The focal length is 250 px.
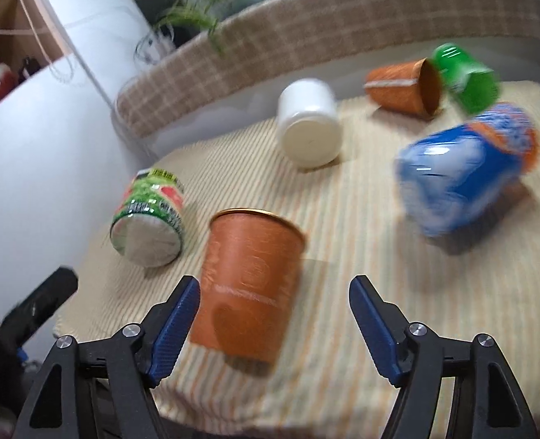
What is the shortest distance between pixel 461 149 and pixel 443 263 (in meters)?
0.075

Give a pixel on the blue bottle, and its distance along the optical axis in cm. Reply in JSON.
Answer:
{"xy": [465, 173], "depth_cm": 11.0}

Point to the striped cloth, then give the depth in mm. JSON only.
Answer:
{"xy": [362, 268], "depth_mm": 168}

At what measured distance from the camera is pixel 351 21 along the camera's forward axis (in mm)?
281

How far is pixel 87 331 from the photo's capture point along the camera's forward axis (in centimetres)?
24.8

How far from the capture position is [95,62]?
447 mm

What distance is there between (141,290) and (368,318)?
260mm

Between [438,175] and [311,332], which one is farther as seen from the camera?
[311,332]

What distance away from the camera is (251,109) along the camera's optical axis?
0.458 m

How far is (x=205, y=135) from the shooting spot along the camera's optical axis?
0.534 meters

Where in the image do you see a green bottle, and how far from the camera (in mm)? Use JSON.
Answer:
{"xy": [466, 76], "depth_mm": 179}

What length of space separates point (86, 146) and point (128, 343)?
23.50 inches

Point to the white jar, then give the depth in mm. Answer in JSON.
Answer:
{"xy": [308, 127], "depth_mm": 227}

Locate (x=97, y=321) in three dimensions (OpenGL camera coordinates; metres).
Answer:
(-0.224, -0.133, -0.253)

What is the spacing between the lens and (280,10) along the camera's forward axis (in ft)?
0.963

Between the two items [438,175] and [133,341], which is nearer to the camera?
[133,341]

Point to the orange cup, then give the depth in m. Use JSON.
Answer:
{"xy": [248, 284], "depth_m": 0.135}

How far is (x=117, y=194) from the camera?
0.546m

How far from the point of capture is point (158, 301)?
0.233 meters

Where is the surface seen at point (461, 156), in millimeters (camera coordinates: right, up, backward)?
(110, 35, -112)

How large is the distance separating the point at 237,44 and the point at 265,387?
46.4 centimetres

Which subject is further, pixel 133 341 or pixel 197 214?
pixel 197 214
